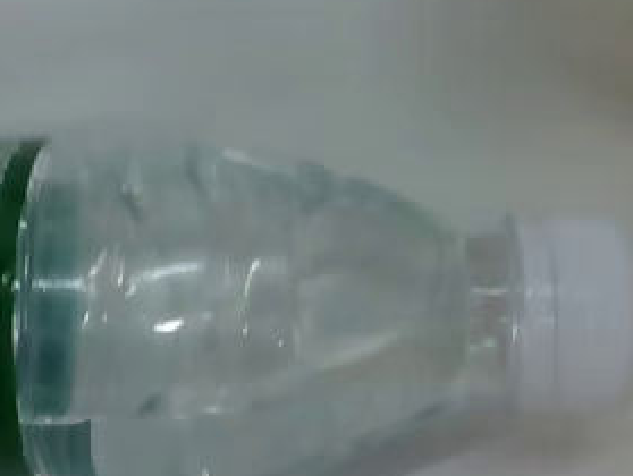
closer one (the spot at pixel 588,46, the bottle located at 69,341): bottle located at 69,341
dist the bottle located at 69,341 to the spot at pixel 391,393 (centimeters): 5.3
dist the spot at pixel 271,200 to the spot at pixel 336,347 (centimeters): 2.6
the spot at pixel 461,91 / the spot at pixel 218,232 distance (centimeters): 9.2
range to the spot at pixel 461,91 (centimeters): 29.3
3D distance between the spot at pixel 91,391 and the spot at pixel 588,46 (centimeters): 14.0
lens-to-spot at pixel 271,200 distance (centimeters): 22.5
